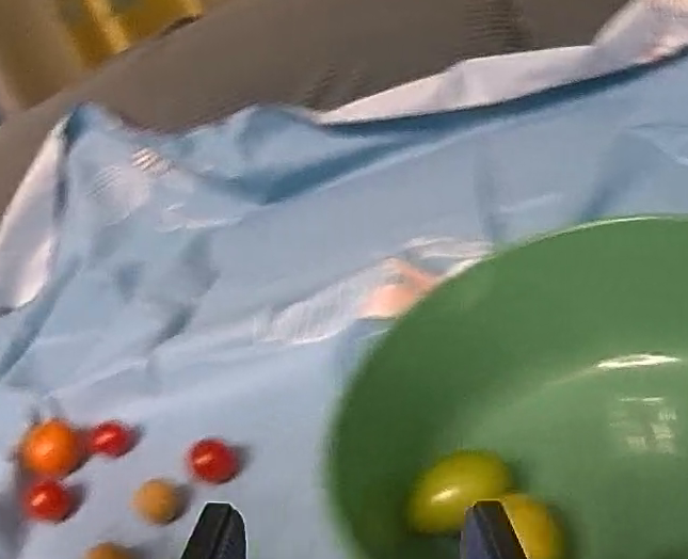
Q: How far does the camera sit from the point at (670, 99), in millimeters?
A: 450 millimeters
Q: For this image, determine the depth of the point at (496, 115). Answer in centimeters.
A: 61.2 centimeters
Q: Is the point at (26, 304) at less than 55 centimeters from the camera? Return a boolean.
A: false
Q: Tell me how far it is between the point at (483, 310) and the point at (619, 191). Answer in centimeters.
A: 19.4 centimeters
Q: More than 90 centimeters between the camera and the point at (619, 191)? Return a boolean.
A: false
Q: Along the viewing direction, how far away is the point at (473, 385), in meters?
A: 0.294 meters
